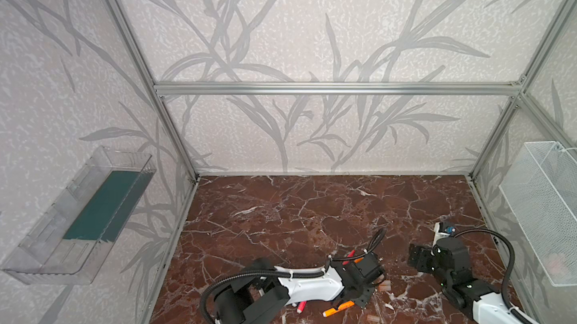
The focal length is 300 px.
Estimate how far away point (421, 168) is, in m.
1.277
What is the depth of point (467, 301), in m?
0.607
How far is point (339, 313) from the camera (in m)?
0.873
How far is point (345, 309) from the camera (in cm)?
88.1
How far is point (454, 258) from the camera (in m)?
0.645
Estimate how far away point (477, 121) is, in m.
1.101
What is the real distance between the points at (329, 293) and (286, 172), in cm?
75.3
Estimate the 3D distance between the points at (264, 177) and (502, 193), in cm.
86.2
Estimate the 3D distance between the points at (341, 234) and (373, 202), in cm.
19.8
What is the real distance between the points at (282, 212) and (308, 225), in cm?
12.0
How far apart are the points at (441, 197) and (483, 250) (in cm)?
25.6
